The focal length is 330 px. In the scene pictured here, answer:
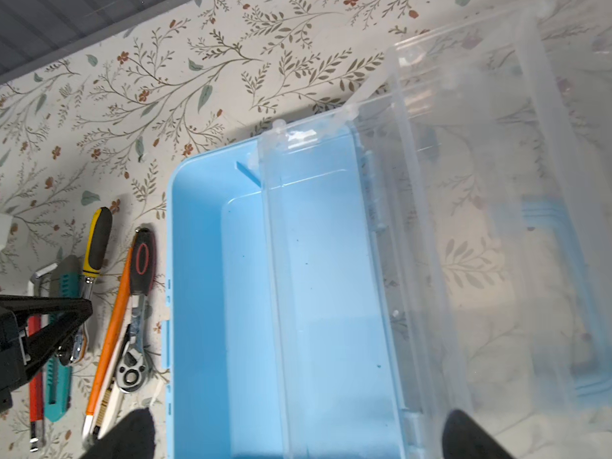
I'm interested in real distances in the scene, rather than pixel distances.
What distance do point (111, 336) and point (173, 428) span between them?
0.520ft

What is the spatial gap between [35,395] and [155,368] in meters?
0.149

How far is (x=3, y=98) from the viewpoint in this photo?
50.4 centimetres

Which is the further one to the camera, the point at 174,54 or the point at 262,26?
the point at 174,54

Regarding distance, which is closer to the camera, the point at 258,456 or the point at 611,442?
the point at 611,442

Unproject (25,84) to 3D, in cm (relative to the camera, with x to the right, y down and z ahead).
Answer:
(-41.9, -20.2, 49.3)

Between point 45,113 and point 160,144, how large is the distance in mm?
223

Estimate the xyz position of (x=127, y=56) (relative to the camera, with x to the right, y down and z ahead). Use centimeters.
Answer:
(-23.2, -20.9, 43.2)

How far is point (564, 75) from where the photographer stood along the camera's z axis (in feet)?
0.857

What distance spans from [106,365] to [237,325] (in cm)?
14.8

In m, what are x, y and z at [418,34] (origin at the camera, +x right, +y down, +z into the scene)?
(0.101, -0.165, 0.309)

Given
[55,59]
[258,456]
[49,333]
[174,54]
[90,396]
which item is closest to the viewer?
[258,456]

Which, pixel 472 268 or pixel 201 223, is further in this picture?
pixel 201 223

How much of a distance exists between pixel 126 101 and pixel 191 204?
21.5 centimetres

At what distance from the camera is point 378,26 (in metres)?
0.324

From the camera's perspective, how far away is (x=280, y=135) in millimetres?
221

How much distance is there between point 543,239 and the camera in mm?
240

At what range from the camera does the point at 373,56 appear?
0.318 meters

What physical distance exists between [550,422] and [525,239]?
0.113 metres

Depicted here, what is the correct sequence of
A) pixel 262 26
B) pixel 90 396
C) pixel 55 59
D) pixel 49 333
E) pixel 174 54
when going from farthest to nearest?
pixel 55 59, pixel 174 54, pixel 262 26, pixel 90 396, pixel 49 333

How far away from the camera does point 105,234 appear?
36.0cm

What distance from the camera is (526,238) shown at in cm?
24.3

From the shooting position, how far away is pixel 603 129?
0.802 ft
